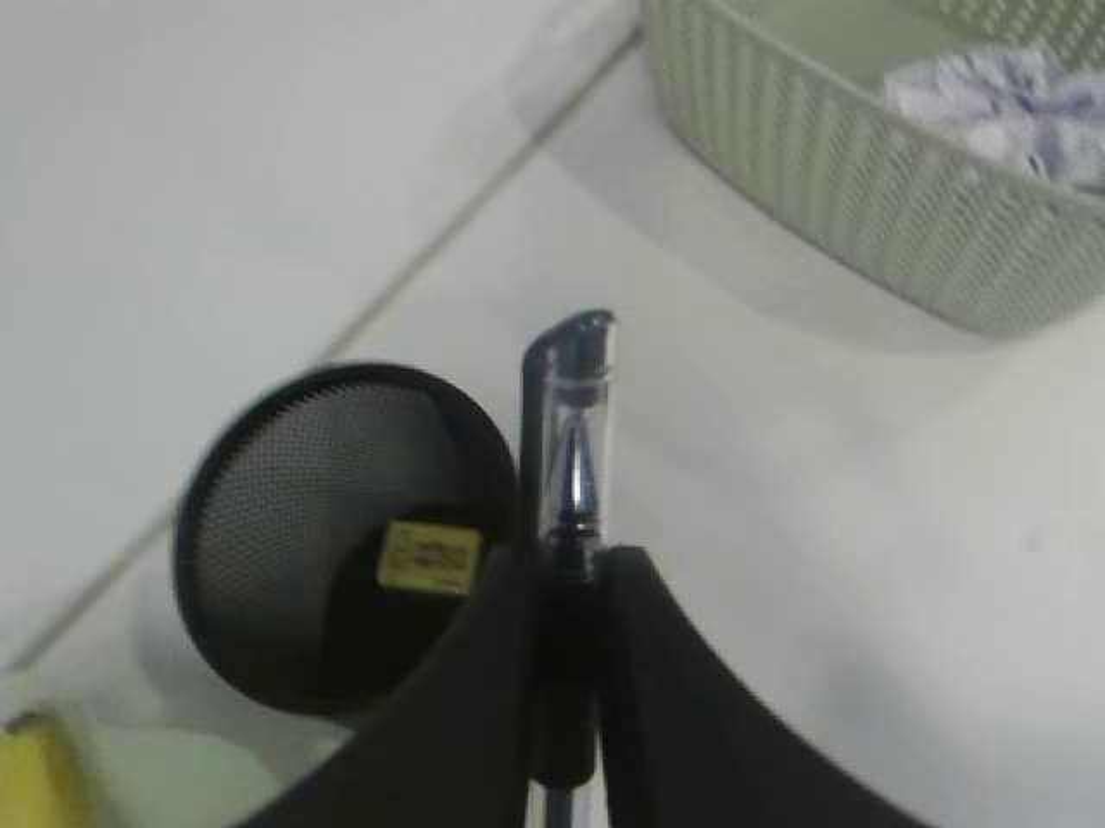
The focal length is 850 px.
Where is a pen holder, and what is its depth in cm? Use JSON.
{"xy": [294, 502], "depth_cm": 23.7}
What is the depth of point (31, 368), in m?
0.35
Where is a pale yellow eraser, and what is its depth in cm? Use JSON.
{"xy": [432, 558], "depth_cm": 28.3}
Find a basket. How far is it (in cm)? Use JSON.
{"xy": [829, 171], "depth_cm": 28.8}
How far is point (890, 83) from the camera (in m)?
0.31
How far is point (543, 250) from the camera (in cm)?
35.4
